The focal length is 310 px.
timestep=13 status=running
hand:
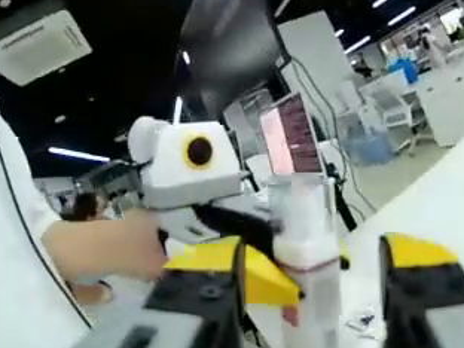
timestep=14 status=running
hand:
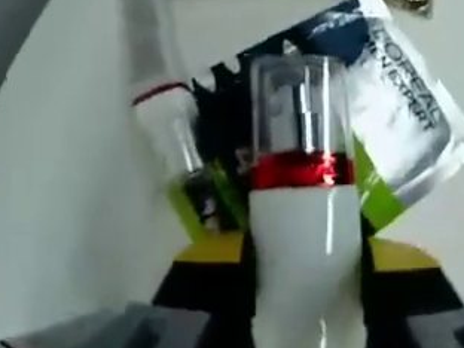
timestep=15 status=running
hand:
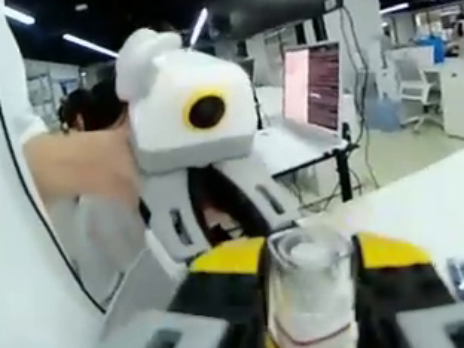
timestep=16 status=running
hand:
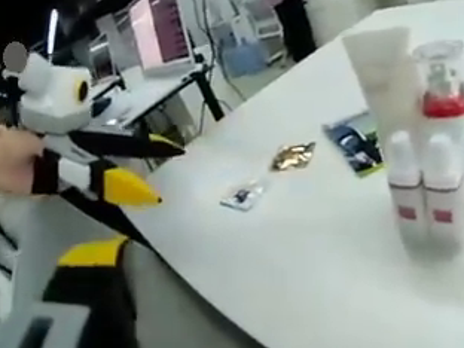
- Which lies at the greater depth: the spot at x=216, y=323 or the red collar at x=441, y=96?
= spot at x=216, y=323
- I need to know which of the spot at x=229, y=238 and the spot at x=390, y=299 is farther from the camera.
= spot at x=229, y=238
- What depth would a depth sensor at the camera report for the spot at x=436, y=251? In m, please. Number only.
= 0.23
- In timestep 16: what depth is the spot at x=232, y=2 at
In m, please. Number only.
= 3.62
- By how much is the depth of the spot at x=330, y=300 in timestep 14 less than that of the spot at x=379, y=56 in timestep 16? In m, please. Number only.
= 0.10
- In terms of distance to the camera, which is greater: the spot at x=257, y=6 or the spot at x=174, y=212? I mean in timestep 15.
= spot at x=257, y=6
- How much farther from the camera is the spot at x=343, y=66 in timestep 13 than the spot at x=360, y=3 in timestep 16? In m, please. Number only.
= 2.30
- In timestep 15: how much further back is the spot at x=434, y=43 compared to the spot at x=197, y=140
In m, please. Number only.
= 2.76
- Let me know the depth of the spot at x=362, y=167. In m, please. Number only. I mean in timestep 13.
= 3.73
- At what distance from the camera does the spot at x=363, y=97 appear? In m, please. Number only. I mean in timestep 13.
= 3.62
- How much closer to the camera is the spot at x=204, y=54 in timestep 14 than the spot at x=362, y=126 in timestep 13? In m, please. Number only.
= 3.66
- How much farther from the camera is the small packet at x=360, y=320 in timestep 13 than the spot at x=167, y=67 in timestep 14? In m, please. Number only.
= 0.28
